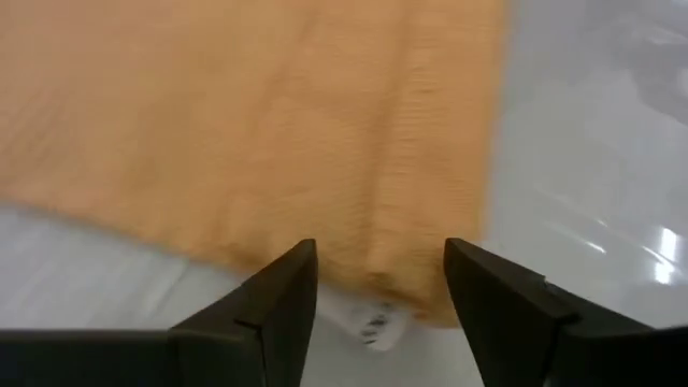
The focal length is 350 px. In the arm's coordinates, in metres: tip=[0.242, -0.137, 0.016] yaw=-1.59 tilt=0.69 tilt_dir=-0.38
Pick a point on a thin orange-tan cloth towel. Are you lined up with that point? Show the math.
Thin orange-tan cloth towel: at (228, 127)
Going straight down, the gripper lands at: (374, 259)
Offset right in the picture ≈ -0.051 m
Offset up in the picture ≈ 0.050 m
Picture right, in the arm's axes = (cos(yaw), sin(yaw)) = (cos(-1.59), sin(-1.59)) = (-0.019, -1.000)
Picture up, in the arm's axes = (-sin(yaw), cos(yaw)) = (1.000, -0.019)
Move = offset right × picture right + offset up × picture up = -0.051 × (-0.019, -1.000) + 0.050 × (1.000, -0.019) = (0.051, 0.050) m
Target = tip + move = (0.242, -0.137) + (0.051, 0.050) = (0.293, -0.087) m
Length of the move = √(0.051² + 0.050²) = 0.071 m
Lined up (within 0.02 m)? 0.071 ≥ 0.02, so no
